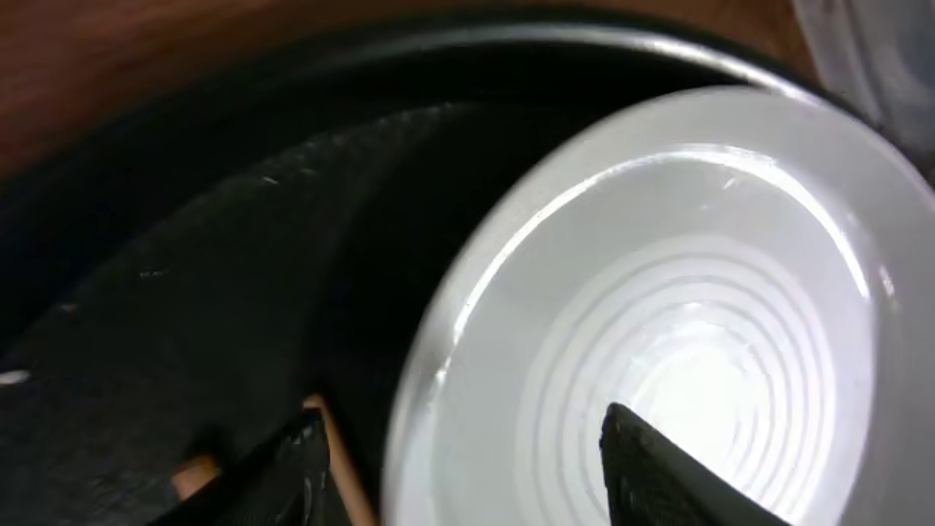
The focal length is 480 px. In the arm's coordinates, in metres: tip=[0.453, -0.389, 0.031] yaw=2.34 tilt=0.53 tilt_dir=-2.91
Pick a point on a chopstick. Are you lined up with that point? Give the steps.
Chopstick: pixel (339, 466)
Where the gripper would land: (438, 399)
Error right in the picture ≈ -0.024 m
Error up in the picture ≈ -0.019 m
Picture right, in the arm's axes = (cos(yaw), sin(yaw)) = (cos(2.34), sin(2.34)) = (-0.696, 0.718)
Picture up, in the arm's axes = (-sin(yaw), cos(yaw)) = (-0.718, -0.696)
Move = error right × picture right + error up × picture up = -0.024 × (-0.696, 0.718) + (-0.019) × (-0.718, -0.696) = (0.030, -0.004) m
Target = tip + move = (0.453, -0.389) + (0.030, -0.004) = (0.483, -0.393) m
Length of the move = √(0.030² + (-0.004)²) = 0.030 m
Lined up (within 0.02 m)? 0.030 ≥ 0.02, so no
